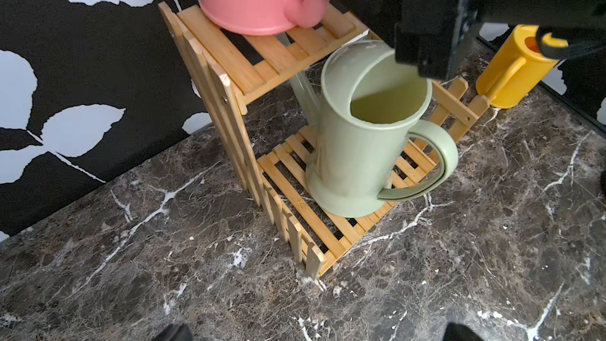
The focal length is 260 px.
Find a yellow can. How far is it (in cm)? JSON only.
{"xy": [518, 66], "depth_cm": 45.7}
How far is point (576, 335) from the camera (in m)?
0.388
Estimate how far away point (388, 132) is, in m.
0.253
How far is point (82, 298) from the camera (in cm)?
38.4
